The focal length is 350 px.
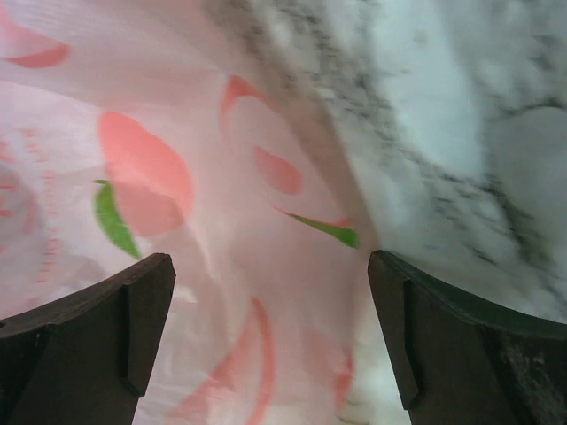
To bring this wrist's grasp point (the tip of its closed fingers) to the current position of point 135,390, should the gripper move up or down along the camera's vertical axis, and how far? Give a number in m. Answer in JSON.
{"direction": "down", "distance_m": 0.037}

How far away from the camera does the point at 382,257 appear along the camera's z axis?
13.6cm

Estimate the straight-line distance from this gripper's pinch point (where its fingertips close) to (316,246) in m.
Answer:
0.021

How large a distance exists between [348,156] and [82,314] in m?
0.102

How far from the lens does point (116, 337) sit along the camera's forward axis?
9.8cm

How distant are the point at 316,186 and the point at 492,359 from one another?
0.094 metres

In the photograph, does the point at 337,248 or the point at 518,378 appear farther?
the point at 337,248

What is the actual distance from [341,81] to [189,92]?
0.066 m

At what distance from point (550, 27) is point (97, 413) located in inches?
5.97

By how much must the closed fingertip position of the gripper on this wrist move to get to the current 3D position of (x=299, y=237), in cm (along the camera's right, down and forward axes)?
(1.2, -0.9, 0.7)

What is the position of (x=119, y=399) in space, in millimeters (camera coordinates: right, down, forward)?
(-48, 54, 99)

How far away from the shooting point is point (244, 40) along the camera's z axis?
0.447 feet

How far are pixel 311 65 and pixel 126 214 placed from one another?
0.399ft

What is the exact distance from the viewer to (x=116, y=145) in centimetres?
17.8

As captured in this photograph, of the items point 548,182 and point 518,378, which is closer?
point 518,378

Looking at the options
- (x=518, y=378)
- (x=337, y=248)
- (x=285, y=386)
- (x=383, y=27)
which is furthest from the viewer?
(x=285, y=386)

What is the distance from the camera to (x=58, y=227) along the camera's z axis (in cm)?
21.4

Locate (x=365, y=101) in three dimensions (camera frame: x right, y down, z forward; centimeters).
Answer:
(2.8, -4.0, 12.2)

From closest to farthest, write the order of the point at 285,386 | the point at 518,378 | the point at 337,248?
1. the point at 518,378
2. the point at 337,248
3. the point at 285,386

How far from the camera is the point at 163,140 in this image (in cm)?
16.4

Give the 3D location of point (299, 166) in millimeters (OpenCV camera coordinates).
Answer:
(5, -20, 144)

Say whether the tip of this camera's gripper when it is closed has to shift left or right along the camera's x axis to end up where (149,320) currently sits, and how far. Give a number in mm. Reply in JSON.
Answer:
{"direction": "left", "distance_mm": 42}

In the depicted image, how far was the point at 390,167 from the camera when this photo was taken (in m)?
0.129

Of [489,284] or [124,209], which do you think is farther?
[124,209]

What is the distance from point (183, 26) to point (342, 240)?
0.109 m

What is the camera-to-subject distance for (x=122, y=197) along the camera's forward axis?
18.3cm

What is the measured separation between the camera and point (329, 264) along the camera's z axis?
156 millimetres
